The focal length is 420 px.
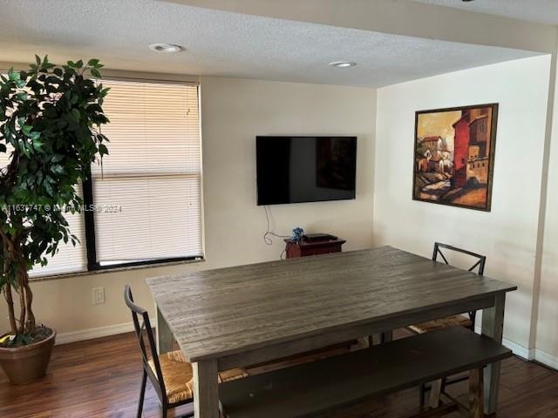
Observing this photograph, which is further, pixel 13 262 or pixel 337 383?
pixel 13 262

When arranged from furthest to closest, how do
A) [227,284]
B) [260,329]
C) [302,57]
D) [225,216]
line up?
[225,216] > [302,57] > [227,284] > [260,329]

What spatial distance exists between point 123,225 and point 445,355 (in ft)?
8.72

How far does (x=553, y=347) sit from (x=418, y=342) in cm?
131

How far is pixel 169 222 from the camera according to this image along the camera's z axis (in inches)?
146

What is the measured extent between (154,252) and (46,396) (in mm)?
1355

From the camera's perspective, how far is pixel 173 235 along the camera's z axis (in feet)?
12.3

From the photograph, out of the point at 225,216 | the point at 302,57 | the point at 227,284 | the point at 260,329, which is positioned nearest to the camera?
the point at 260,329

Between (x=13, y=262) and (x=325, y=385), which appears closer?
(x=325, y=385)

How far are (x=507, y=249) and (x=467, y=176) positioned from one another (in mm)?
657

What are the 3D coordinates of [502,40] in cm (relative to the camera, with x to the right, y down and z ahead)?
(141, -106, 263)

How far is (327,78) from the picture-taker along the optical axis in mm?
3793

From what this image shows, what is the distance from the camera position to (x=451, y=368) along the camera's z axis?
83.7 inches

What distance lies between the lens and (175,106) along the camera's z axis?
3.60 meters

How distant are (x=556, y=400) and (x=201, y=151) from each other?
3.17 m

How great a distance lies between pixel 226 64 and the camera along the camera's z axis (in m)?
3.11

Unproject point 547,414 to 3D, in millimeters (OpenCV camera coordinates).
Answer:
(1600, 1226, 2490)

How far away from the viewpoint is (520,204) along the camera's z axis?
3053 millimetres

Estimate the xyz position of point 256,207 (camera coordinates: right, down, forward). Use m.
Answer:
(-0.21, -0.01, 4.00)

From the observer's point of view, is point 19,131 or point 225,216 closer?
point 19,131

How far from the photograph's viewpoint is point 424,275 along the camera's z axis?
2547 mm

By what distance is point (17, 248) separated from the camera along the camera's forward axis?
2.71 m

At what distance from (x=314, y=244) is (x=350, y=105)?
1526mm
